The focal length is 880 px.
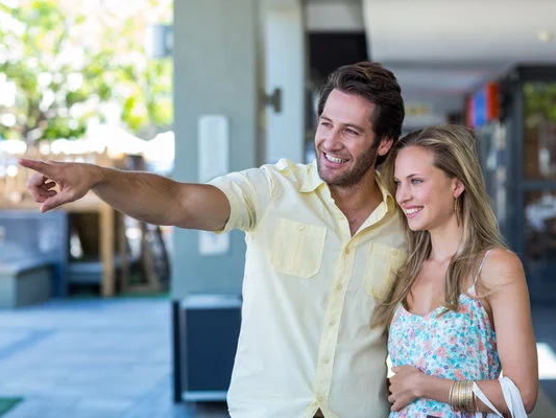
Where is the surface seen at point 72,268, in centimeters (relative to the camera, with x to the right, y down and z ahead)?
(-291, 84, 1247)

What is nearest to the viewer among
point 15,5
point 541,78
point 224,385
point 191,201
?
point 191,201

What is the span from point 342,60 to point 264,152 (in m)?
6.76

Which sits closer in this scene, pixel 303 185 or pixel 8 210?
pixel 303 185

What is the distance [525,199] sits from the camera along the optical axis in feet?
38.1

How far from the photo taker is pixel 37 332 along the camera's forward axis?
9444mm

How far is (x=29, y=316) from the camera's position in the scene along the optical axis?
418 inches

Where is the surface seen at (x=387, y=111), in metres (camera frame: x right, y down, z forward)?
(0.30, -0.27, 2.45)

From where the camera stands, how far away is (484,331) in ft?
7.37

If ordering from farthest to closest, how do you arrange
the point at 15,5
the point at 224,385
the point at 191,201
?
the point at 15,5 → the point at 224,385 → the point at 191,201

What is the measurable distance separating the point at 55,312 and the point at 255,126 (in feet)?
18.6

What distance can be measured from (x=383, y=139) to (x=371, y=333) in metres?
0.54

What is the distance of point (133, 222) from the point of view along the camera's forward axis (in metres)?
15.8

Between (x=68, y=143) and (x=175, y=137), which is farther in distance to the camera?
(x=68, y=143)

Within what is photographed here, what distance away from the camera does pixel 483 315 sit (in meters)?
2.24

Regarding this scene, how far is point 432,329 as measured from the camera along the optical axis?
2.28 meters

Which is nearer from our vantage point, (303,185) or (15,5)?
(303,185)

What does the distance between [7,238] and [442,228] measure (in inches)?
438

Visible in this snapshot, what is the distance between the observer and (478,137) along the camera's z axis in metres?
2.54

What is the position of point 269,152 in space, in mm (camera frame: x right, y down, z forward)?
(-90, -613, 9492)

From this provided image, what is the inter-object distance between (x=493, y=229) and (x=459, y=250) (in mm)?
118

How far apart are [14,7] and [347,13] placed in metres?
11.3

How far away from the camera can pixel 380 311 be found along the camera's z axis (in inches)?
94.8
